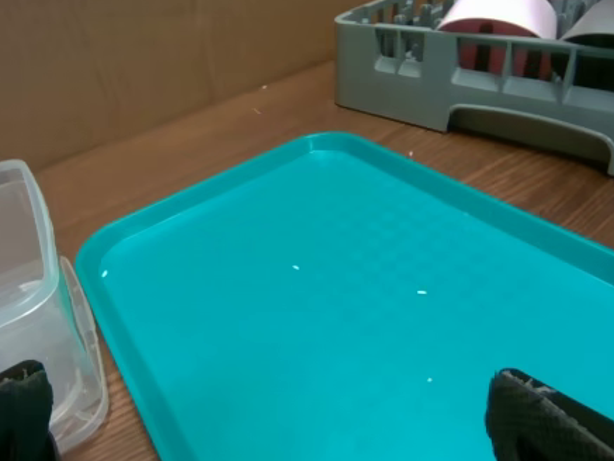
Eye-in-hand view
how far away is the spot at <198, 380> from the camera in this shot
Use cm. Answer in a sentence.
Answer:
It's about 28.1 centimetres away.
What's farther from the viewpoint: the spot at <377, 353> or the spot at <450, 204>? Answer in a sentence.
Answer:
It would be the spot at <450, 204>.
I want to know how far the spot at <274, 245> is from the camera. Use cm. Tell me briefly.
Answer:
Close to 37.7 centimetres.
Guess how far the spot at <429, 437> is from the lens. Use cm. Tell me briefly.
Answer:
Around 24.3 centimetres.
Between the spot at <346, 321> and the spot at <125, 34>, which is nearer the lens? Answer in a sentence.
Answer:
The closer one is the spot at <346, 321>.
